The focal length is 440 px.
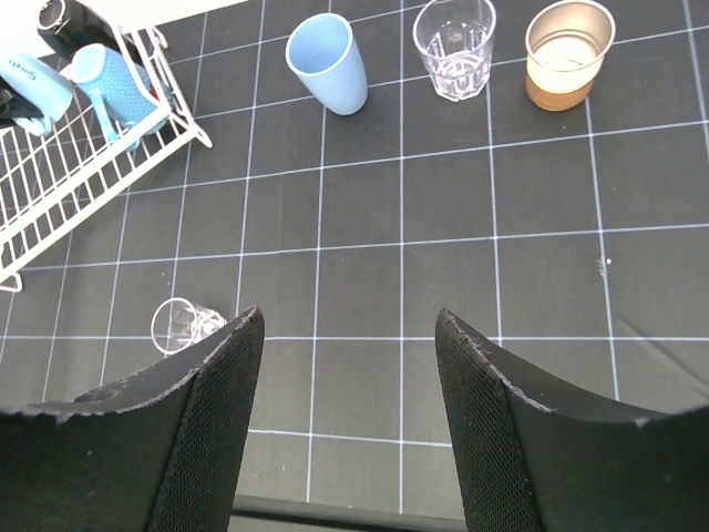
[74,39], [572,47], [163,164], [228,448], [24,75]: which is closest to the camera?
[228,448]

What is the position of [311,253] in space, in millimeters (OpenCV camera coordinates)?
(-55, -15, 537)

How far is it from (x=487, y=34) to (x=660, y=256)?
0.28 metres

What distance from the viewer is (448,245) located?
48.7 centimetres

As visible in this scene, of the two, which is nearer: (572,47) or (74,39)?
(572,47)

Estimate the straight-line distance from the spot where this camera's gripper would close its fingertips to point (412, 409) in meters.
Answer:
0.35

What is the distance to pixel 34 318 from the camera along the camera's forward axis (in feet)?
2.16

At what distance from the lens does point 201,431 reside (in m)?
0.09

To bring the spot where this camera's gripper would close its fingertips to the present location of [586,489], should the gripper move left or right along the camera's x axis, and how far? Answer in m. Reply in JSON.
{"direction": "right", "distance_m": 0.034}

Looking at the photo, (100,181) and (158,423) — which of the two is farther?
(100,181)

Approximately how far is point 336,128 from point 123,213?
0.35 metres

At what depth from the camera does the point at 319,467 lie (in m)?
0.48

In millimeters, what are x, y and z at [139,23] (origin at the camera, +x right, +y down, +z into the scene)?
(-339, -377, 670)

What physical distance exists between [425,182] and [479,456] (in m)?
0.44

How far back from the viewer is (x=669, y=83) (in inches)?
17.77

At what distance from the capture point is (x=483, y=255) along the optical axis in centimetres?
47.3

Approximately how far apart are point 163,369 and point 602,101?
528mm

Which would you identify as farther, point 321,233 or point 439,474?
point 321,233

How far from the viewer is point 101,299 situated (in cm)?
62.6

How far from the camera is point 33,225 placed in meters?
0.68

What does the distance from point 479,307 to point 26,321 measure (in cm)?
67.3

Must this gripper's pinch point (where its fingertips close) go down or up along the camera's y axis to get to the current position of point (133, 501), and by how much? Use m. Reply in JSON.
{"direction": "down", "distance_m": 0.019}

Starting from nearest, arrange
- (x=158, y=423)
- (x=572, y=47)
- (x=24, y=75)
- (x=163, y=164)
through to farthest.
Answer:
(x=158, y=423) < (x=572, y=47) < (x=24, y=75) < (x=163, y=164)

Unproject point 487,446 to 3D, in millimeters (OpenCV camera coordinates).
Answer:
(28, 39, 92)

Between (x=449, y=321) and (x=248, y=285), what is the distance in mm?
452

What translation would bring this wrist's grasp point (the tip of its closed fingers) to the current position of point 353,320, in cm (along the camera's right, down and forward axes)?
(0.0, 4.6, 35.3)

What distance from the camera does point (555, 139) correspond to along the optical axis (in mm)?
476
